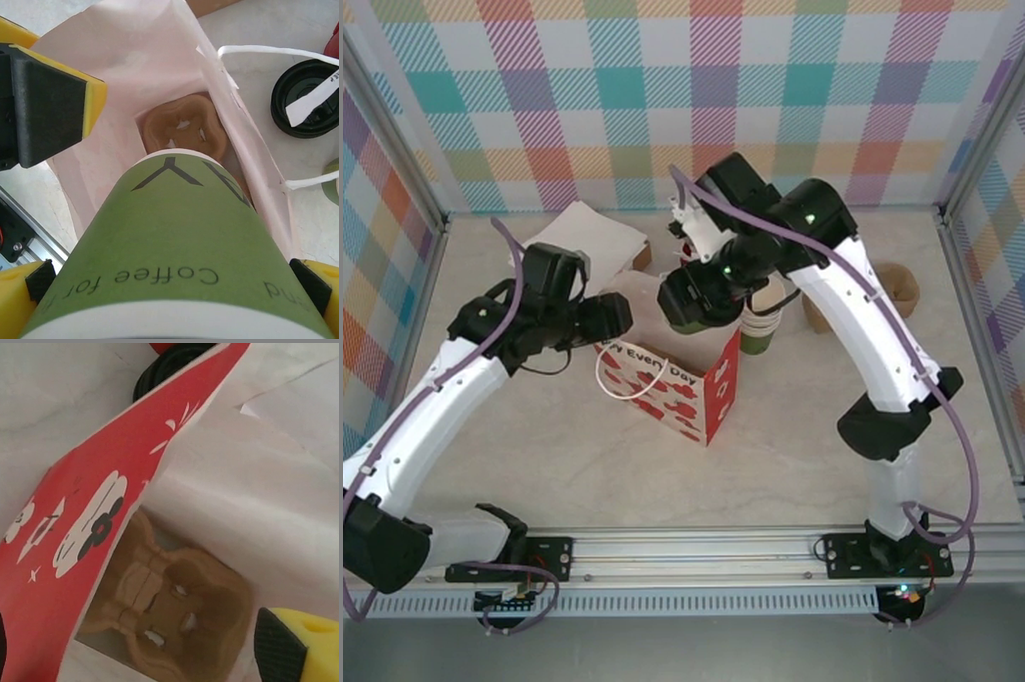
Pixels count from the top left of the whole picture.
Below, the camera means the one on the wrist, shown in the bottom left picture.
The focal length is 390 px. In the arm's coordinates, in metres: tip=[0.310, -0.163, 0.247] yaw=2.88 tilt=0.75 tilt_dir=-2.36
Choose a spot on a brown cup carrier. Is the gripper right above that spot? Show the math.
Brown cup carrier: at (166, 604)
Where the gripper would land: (3, 577)
Gap right in the picture ~ 0.140 m
Gap up in the picture ~ -0.028 m
Picture right, in the arm's axes = (cos(yaw), sin(yaw)) = (cos(2.88), sin(2.88)) = (-0.966, 0.259)
Picture up, in the arm's axes = (-sin(yaw), cos(yaw)) = (-0.259, -0.966)
Move = gap right * picture right + gap up * picture up = 0.140 * (-0.966, 0.259) + (-0.028) * (-0.259, -0.966) = (-0.128, 0.063) m
Goal = tip + move = (0.310, -0.163) + (-0.128, 0.063) = (0.182, -0.100) m
Distance to move = sqrt((-0.128)**2 + 0.063**2) = 0.143 m
Lined up (within 0.02 m)? 0.143 >= 0.02, so no
